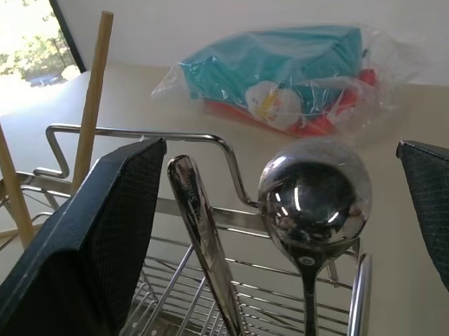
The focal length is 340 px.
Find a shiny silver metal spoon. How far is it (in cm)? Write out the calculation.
Position in the image: (313, 201)
Opposite edges: (278, 248), (367, 215)
Size in pixels = sqrt((367 - 278)**2 + (248 - 215)**2) = 95 px
Real size ~ 3.1 cm
Distance = focal length * real size / size in pixels = 340 * 3.1 / 95 = 11.1 cm
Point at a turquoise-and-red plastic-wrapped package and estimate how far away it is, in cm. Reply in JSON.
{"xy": [289, 76], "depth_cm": 42.1}
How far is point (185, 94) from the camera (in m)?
0.549
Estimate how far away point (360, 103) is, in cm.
43.4
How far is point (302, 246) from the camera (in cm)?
10.7
